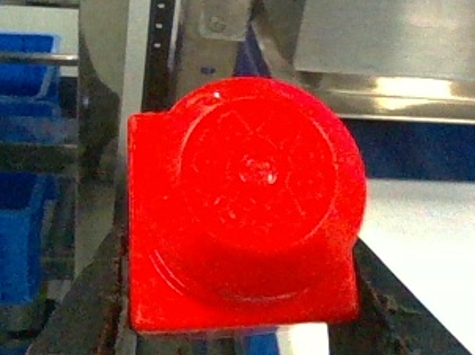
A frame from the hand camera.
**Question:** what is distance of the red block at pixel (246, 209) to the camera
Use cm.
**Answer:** About 7.4 cm

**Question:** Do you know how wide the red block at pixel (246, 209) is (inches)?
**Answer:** About 1.2 in

